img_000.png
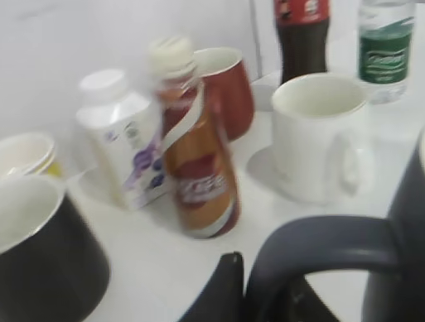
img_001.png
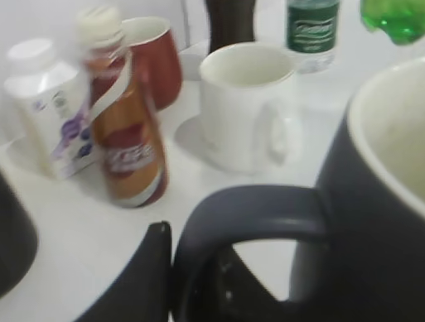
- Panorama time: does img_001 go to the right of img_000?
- Yes
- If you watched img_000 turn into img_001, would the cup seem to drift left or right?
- Left
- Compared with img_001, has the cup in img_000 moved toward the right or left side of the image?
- Right
